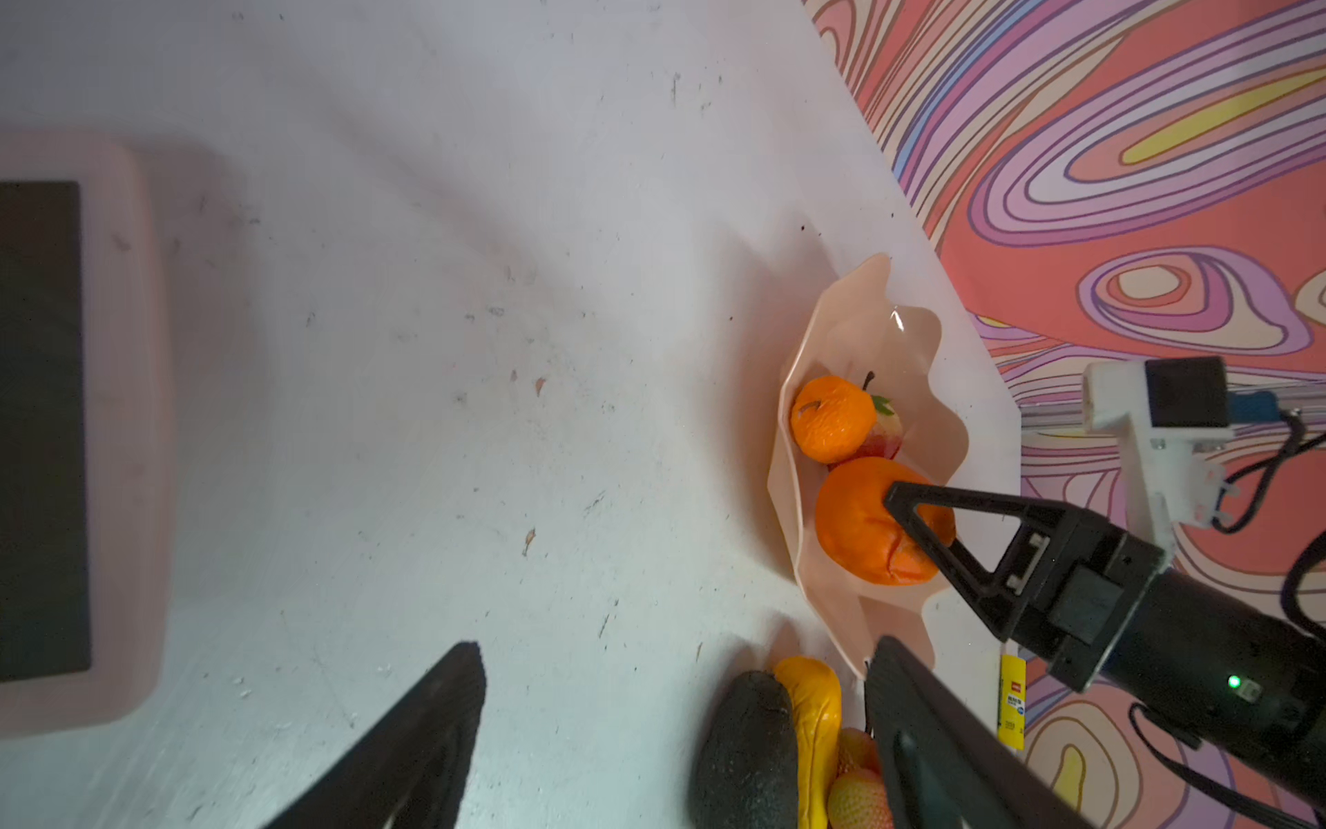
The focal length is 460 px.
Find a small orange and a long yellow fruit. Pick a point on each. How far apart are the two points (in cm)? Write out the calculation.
Small orange: at (831, 410), depth ≈ 29.2 cm
Long yellow fruit: at (808, 678), depth ≈ 27.2 cm
Difference across the image ≈ 14.9 cm
Depth difference = 29.2 − 27.2 = 2.0 cm
Total distance = √(difference across the image² + depth difference²) = √(14.9² + 2.0²) = 15.0 cm
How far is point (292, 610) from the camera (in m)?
0.146
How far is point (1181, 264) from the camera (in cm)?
54.6
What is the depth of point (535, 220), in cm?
21.5
